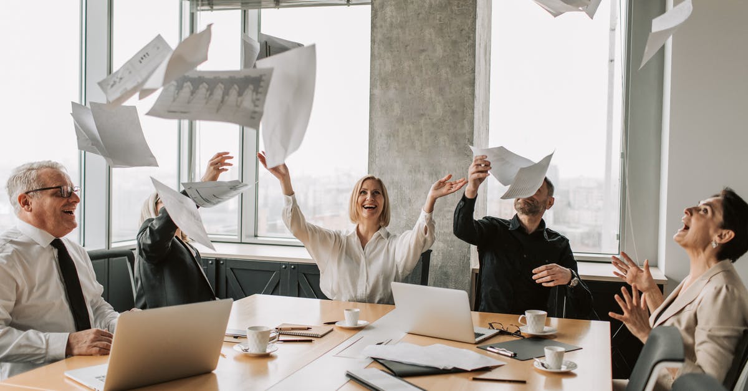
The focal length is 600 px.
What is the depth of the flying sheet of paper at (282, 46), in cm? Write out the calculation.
Opposite edges: (257, 59), (303, 44)
True size ≈ 11.6 cm
Size in the image = sqrt((303 - 257)^2 + (59 - 44)^2) = 48 px
Depth = focal length * true size / size in the image = 600 * 11.6 / 48 = 145.0 cm
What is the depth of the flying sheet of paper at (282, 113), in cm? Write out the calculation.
Opposite edges: (276, 54), (283, 163)
True size ≈ 19.1 cm
Size in the image = sqrt((283 - 276)^2 + (163 - 54)^2) = 109 px
Depth = focal length * true size / size in the image = 600 * 19.1 / 109 = 105.1 cm
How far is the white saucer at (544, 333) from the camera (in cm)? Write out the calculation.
Opposite edges: (519, 330), (557, 330)
True size ≈ 14.7 cm
Size in the image = 557 - 519 = 38 px
Depth = focal length * true size / size in the image = 600 * 14.7 / 38 = 232.1 cm
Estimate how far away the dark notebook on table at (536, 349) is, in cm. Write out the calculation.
Opposite edges: (477, 347), (581, 348)
True size ≈ 37.1 cm
Size in the image = sqrt((581 - 477)^2 + (348 - 347)^2) = 104 px
Depth = focal length * true size / size in the image = 600 * 37.1 / 104 = 214.0 cm
